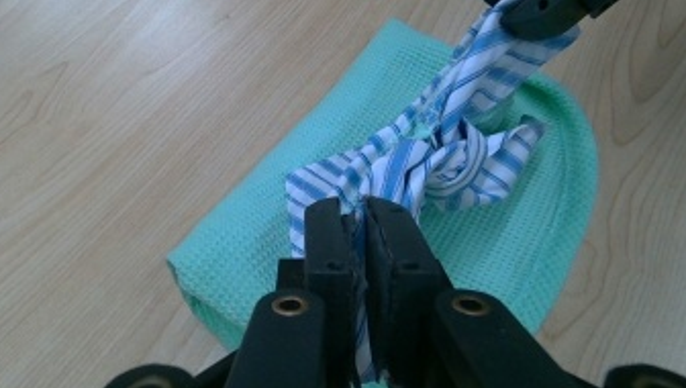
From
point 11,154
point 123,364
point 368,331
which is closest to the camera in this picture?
point 368,331

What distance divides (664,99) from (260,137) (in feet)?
0.627

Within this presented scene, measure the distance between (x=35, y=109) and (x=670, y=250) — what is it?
30.6 cm

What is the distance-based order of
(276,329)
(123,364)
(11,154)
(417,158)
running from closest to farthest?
(276,329) < (417,158) < (123,364) < (11,154)

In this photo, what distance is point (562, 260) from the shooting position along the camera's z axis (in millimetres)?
182

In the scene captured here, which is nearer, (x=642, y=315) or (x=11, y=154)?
(x=642, y=315)

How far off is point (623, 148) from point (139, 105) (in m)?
0.234

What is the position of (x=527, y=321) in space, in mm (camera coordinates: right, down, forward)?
(69, 48, 171)

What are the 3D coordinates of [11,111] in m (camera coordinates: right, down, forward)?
(-0.180, -0.045, 0.227)

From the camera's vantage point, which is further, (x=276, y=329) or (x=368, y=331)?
(x=368, y=331)

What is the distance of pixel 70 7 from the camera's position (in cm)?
26.5

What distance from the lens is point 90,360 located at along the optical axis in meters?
0.166

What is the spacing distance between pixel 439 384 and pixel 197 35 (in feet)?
0.780

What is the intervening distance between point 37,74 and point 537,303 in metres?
0.279

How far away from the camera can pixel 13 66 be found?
242mm

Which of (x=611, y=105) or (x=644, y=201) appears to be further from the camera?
(x=611, y=105)

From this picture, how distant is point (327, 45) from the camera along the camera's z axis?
24.4cm

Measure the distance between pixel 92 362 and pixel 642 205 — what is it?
234 millimetres

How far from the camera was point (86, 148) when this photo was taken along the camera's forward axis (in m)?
0.215

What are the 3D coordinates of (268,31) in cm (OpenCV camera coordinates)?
(-4.2, -9.1, 25.0)

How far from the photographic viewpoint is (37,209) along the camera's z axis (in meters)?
0.198

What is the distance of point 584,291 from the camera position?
17.8 centimetres

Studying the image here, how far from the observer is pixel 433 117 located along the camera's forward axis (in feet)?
0.486
